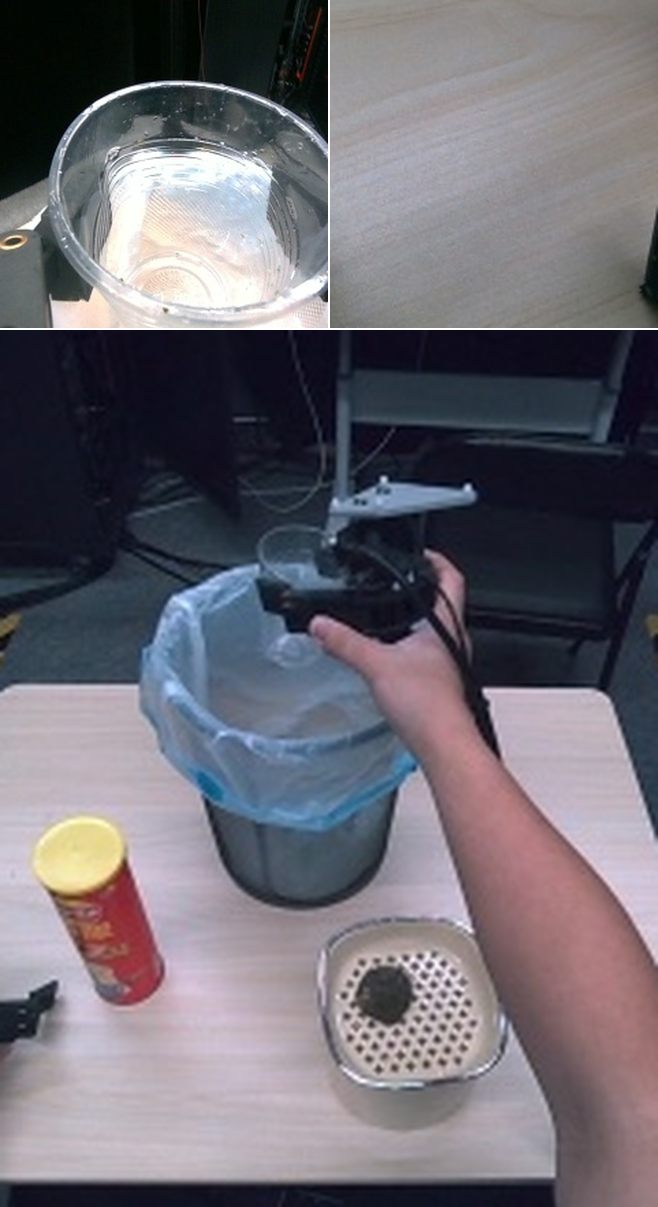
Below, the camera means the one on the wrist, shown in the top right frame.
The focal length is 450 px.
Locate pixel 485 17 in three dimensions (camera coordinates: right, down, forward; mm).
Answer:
(-3, -47, 149)

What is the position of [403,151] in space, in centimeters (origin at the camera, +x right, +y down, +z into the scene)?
(-2.5, -0.3, 11.9)

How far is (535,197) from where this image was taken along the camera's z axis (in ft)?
0.382

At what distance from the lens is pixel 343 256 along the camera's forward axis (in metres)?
0.102

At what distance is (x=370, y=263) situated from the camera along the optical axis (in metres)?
0.102

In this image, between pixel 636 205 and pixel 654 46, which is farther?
pixel 654 46

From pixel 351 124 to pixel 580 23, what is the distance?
0.265ft

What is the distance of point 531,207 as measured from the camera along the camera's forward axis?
0.115 metres

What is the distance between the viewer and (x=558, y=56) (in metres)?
0.143

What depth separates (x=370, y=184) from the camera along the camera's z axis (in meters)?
0.112

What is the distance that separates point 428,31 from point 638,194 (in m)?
0.079

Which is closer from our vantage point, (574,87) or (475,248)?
(475,248)

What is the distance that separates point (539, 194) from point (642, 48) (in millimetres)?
64

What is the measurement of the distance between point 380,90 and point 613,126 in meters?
0.067

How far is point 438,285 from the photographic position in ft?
0.332

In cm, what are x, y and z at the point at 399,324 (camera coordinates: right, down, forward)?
(-2.1, 3.6, 9.5)

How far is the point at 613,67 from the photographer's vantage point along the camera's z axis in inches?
5.65

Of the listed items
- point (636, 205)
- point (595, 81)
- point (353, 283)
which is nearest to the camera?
point (353, 283)

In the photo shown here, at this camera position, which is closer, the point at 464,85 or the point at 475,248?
the point at 475,248

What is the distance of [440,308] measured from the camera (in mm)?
99

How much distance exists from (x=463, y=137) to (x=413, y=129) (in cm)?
1.4

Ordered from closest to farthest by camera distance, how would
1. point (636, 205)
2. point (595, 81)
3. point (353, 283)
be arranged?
1. point (353, 283)
2. point (636, 205)
3. point (595, 81)
